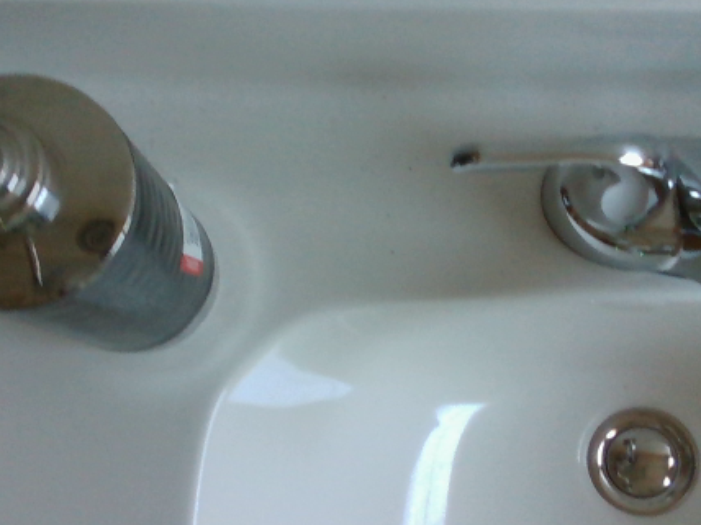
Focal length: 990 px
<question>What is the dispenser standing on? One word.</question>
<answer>Sink</answer>
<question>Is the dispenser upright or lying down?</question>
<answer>Standing upright</answer>
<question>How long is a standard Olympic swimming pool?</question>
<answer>50 metres</answer>
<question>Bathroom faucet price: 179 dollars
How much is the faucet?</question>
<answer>179 dollars</answer>
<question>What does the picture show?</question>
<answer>A white sink seen from above, with a chrome faucet, a metal drain and a dark ribbed pump dispenser with a shiny top.</answer>
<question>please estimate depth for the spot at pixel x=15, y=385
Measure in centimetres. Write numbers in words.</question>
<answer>thirty-eight centimetres</answer>
